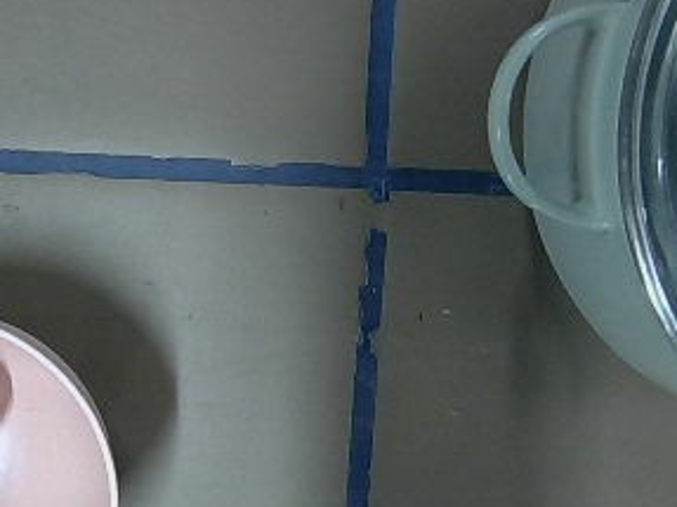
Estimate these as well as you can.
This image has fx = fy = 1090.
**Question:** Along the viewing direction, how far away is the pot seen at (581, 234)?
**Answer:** about 15.7in

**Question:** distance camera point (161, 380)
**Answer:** about 18.9in

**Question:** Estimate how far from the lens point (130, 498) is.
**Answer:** about 19.2in

